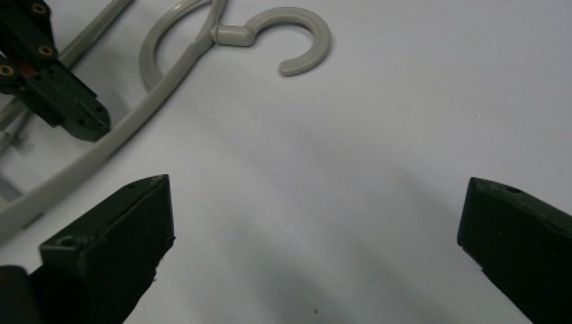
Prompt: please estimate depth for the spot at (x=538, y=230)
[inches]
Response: ~2.5 inches

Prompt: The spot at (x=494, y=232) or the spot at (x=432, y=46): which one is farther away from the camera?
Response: the spot at (x=432, y=46)

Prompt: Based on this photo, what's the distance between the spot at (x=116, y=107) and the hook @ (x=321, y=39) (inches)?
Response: ~5.8 inches

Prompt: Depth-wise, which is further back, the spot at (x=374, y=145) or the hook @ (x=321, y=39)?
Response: the hook @ (x=321, y=39)

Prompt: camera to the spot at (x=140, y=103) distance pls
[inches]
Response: ~7.4 inches

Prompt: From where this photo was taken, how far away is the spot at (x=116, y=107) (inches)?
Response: ~7.6 inches

